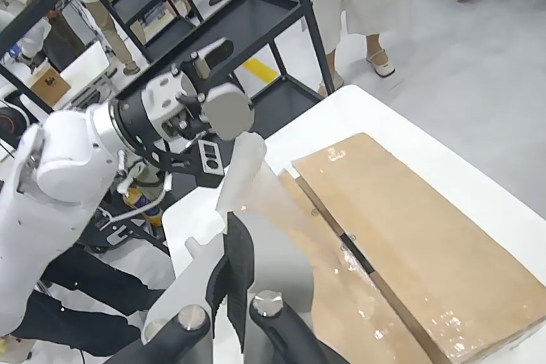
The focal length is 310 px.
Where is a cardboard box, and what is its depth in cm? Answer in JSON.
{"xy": [463, 296], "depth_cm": 27.3}
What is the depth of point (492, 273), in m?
0.279
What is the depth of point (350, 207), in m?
0.367
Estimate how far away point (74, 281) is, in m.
0.921
